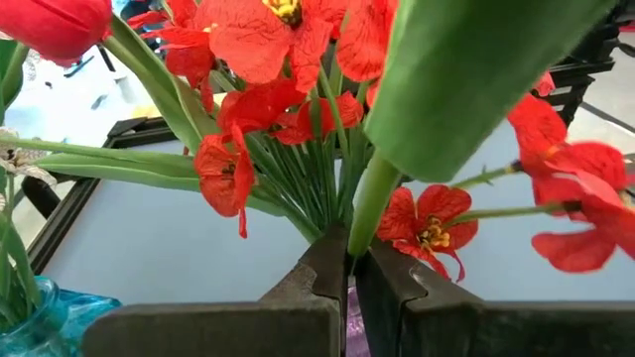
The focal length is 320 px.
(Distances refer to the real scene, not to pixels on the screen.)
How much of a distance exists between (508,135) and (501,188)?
143mm

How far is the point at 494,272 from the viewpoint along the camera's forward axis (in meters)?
0.338

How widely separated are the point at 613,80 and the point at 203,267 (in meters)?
3.155

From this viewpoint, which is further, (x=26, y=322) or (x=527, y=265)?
(x=527, y=265)

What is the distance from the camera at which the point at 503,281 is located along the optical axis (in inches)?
13.00

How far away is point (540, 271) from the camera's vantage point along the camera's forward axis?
334 mm

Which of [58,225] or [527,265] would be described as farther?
[58,225]

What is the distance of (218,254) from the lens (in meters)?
0.389

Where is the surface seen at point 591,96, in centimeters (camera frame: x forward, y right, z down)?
(221.3, 188.9, -59.3)

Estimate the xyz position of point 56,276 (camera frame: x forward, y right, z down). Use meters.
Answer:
(0.384, -0.320, 0.114)

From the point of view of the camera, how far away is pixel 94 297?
24.5 centimetres

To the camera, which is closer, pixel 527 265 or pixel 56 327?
pixel 56 327

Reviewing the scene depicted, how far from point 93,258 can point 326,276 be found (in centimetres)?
44.5

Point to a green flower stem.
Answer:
(375,202)

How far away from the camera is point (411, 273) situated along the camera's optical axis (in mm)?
69

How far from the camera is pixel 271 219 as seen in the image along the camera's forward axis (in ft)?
1.404

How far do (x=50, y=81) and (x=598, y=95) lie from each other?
4.770 m

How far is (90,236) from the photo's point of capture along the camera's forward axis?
42.9 cm
